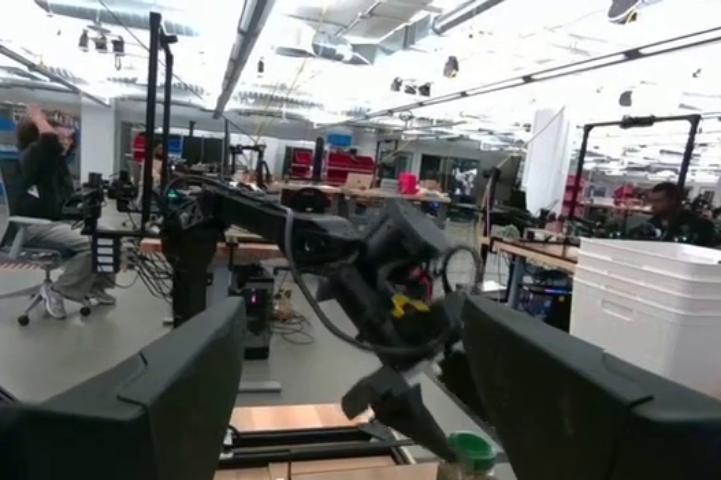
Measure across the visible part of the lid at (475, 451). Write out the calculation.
Physical span ~ 3.7 cm
Opposite edges: (454, 451), (494, 451)
Apparent span = 494 - 454 = 40 px
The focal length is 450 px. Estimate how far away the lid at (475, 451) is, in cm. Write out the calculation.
Distance from the camera = focal length * physical span / apparent span = 450 * 3.7 / 40 = 41.6 cm
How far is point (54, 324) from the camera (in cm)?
326.3
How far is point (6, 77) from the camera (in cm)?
541.0
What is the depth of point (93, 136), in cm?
557.9
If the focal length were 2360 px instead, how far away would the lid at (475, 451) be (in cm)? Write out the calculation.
Distance from the camera = focal length * physical span / apparent span = 2360 * 3.7 / 40 = 218.3 cm
